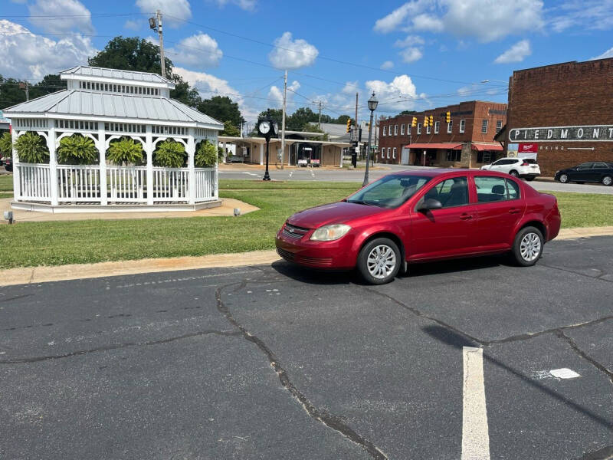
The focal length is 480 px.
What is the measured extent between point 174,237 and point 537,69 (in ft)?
126

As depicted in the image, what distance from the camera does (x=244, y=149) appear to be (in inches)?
2655

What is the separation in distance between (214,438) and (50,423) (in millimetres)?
1103

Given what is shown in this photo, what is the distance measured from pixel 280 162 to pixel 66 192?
1915 inches

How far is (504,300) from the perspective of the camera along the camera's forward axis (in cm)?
590

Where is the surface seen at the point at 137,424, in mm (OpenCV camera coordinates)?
(-1104, 1269, 3135)

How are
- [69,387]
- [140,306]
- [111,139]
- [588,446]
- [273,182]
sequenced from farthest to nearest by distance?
[273,182], [111,139], [140,306], [69,387], [588,446]

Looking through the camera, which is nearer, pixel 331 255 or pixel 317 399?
pixel 317 399

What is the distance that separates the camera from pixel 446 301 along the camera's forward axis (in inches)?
230

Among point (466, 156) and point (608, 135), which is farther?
point (466, 156)

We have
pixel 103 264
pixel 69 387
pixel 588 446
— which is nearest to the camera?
pixel 588 446

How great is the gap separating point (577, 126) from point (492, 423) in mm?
39287

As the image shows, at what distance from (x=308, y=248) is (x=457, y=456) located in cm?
371

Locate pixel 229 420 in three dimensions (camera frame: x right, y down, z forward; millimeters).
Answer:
(-514, 1270, 3201)

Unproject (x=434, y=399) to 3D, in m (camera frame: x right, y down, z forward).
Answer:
(0.94, 1.24, 3.52)

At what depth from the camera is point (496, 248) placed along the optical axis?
735 cm

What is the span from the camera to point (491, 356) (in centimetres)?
425

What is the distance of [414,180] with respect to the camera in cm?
724

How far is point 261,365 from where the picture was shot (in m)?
4.04

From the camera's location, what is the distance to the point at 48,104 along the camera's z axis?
1341 centimetres

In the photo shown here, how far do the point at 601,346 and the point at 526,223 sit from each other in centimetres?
331

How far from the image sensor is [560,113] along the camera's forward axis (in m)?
37.4

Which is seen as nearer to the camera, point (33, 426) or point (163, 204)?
point (33, 426)
